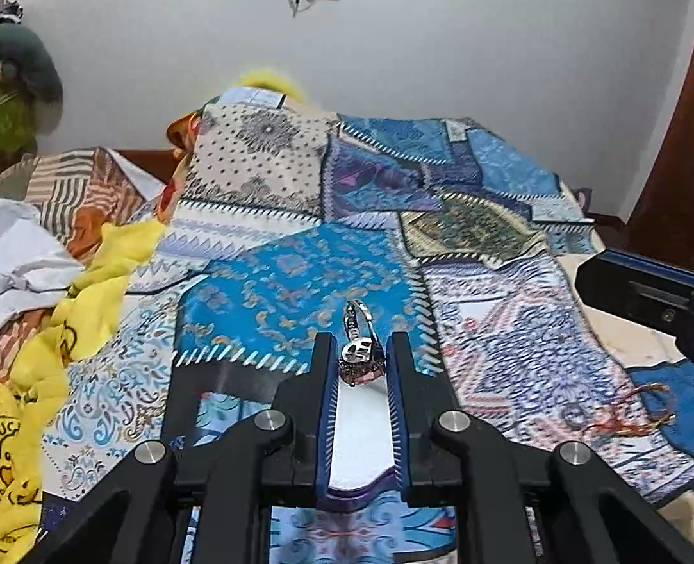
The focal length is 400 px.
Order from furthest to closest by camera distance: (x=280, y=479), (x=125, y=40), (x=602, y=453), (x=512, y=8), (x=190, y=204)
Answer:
(x=512, y=8), (x=125, y=40), (x=190, y=204), (x=602, y=453), (x=280, y=479)

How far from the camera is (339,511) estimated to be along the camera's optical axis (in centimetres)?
21.5

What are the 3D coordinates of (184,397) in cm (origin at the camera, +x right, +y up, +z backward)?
(-11.9, -8.5, -26.2)

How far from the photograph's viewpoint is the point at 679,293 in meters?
0.09

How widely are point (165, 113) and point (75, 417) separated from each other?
1408mm

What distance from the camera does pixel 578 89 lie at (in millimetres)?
1451

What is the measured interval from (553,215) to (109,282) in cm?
71.5

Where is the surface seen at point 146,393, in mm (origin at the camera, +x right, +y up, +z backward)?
(-156, -89, -271)

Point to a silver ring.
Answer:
(360, 356)

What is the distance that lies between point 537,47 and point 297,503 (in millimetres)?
1811

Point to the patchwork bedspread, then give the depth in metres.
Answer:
(299,276), 0.375 metres

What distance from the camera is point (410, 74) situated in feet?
4.49

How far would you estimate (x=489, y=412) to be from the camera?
0.26 meters

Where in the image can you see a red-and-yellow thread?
[632, 404]

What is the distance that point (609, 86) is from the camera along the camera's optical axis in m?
1.44

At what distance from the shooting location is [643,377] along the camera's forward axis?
276mm

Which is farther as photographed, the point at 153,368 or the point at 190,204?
the point at 190,204

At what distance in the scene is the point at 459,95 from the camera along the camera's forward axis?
144.7 centimetres

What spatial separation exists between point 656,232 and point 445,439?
2.35m

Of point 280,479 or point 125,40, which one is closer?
point 280,479
